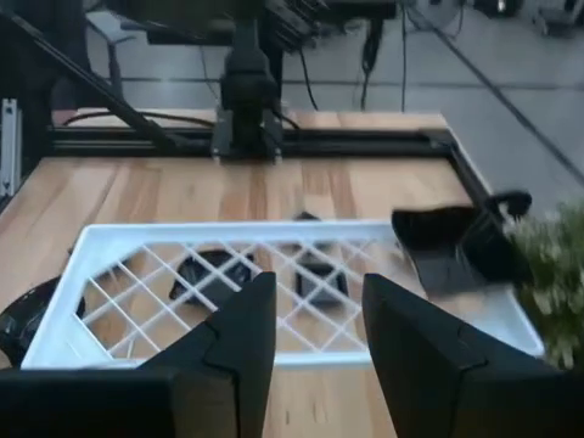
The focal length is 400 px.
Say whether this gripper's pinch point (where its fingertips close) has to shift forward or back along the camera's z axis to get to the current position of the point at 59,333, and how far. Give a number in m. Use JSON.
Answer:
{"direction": "forward", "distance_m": 0.162}

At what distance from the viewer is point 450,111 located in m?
2.694

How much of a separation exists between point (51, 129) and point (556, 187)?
234.2cm

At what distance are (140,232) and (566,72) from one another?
13.064 ft

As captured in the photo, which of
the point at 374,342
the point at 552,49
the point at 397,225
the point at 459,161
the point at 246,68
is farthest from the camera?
the point at 552,49

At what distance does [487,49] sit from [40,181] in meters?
3.971

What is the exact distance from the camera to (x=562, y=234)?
0.333 m

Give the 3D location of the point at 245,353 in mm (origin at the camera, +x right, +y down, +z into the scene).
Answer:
(-8, 22, 64)

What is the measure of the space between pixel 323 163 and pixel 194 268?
1.335 feet

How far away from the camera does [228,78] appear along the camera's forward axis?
0.622 m

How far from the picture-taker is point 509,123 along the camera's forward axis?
2.609 meters

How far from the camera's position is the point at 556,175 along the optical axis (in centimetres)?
221.4

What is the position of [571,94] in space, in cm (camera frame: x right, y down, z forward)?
(210.4, -93.9, 299.6)

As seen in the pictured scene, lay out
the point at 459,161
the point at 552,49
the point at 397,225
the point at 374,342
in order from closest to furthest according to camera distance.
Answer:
the point at 374,342
the point at 397,225
the point at 459,161
the point at 552,49

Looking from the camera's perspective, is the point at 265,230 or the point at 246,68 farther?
the point at 246,68

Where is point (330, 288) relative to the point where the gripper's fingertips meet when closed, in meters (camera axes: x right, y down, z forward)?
(0.021, 0.035, 0.195)

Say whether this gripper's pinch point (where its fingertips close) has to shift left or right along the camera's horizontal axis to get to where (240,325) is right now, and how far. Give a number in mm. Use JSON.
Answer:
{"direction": "left", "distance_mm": 18}

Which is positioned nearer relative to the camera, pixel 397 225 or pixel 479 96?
pixel 397 225

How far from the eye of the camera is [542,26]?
13.119 feet

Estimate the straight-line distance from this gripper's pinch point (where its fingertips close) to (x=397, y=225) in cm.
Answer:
23.2

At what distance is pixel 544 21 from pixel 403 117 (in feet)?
14.164

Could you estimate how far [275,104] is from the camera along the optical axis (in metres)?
0.685

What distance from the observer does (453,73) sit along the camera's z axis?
124.22 inches

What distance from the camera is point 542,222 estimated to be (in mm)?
351

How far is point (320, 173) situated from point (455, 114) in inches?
91.63

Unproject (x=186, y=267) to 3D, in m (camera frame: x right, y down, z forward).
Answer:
(-0.089, 0.041, 0.333)

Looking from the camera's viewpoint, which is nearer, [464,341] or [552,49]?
[464,341]
